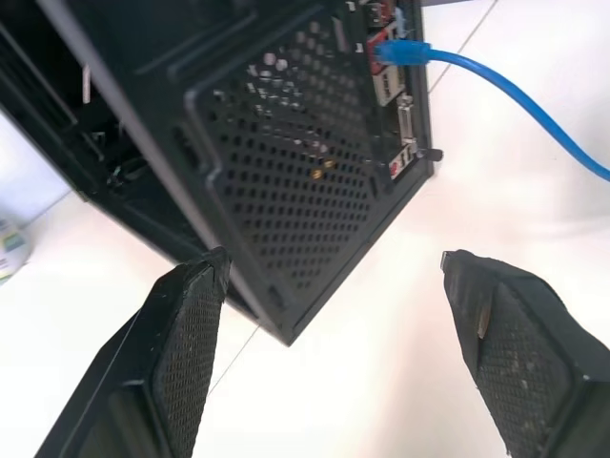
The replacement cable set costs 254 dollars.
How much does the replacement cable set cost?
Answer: The replacement cable set costs 254 dollars.
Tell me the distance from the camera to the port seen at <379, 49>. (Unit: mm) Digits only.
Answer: 214
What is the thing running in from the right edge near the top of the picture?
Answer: It is a blue cable.
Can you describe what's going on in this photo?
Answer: A black casing with a perforated panel sits tilted over a pale surface, with a blue cable plugged into a connector near its top right. Two dark gripper fingers reach in from the bottom left and bottom right. Part of a pale object is blurred at the left edge.
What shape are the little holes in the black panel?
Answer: The little holes look round.
